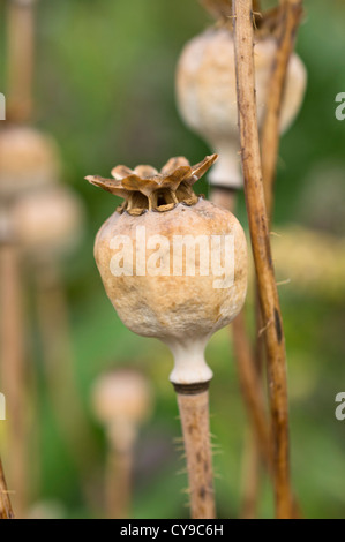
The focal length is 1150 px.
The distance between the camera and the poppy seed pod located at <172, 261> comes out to 288 millimeters.
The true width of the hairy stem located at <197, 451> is 6 millimeters.
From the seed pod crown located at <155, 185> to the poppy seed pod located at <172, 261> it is 20 millimeters.
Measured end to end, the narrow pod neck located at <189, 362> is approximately 13 millimeters.
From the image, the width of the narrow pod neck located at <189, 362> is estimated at 8 millimeters.
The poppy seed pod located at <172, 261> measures 37 millimeters across.
